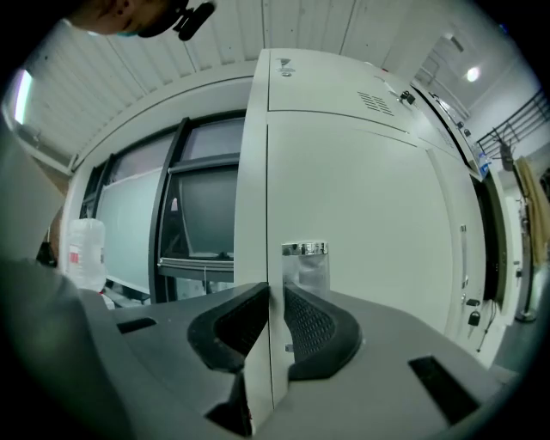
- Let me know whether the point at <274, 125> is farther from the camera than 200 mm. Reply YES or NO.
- NO
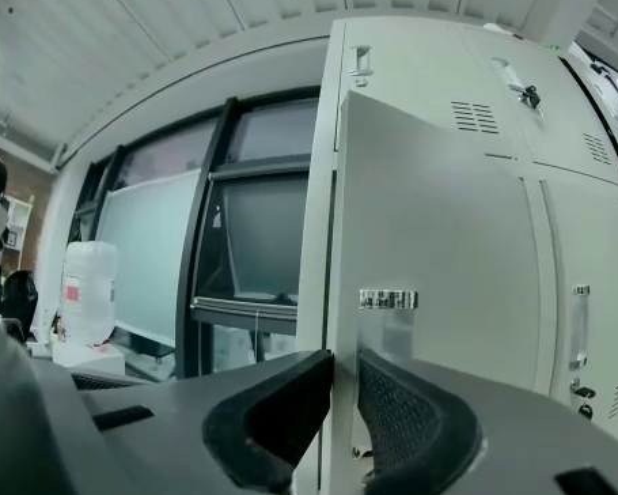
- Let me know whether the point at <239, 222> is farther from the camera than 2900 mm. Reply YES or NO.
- NO
